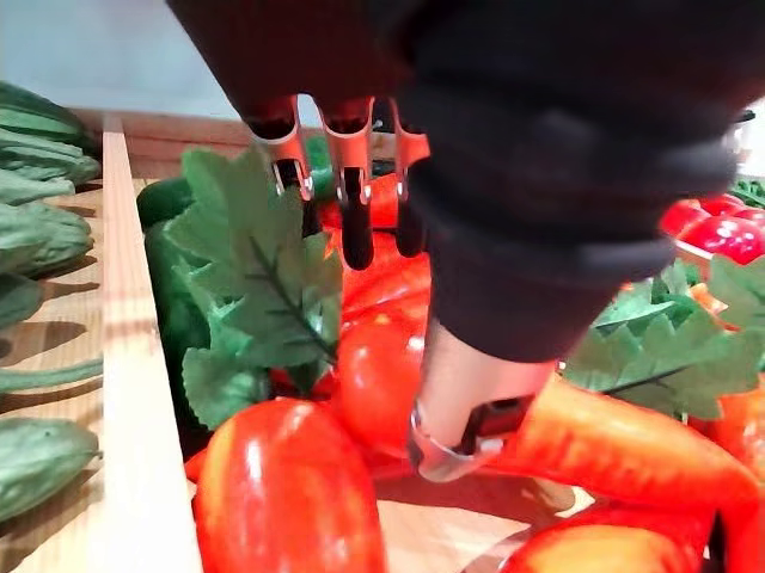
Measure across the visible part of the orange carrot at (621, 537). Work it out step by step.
Physical span ≈ 5.9 cm
Opposite edges: (533, 537), (707, 537)
Span in the image = 707 - 533 = 174 px
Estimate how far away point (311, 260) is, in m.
0.118
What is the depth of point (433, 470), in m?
0.092
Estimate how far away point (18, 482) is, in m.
0.098
